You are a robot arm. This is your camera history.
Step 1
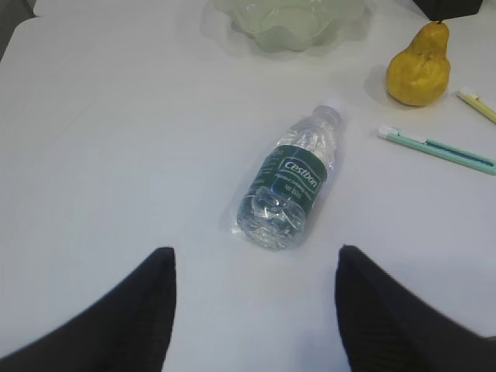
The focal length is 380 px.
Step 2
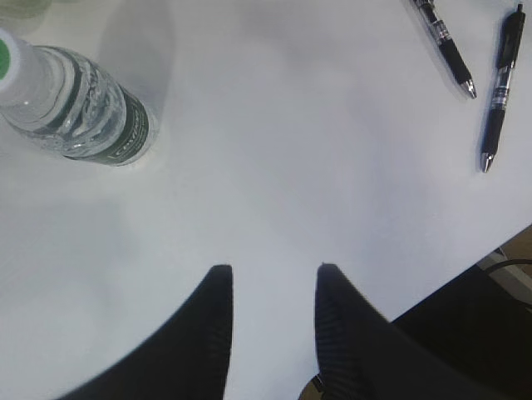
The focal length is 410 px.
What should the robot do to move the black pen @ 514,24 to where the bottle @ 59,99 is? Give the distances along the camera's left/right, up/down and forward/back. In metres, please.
left: 0.319 m / down: 0.093 m / back: 0.138 m
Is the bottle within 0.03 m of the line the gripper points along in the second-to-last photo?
no
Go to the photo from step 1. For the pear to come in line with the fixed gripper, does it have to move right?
no
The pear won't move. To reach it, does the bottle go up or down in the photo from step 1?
up
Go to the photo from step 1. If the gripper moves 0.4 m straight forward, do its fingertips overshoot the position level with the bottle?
yes
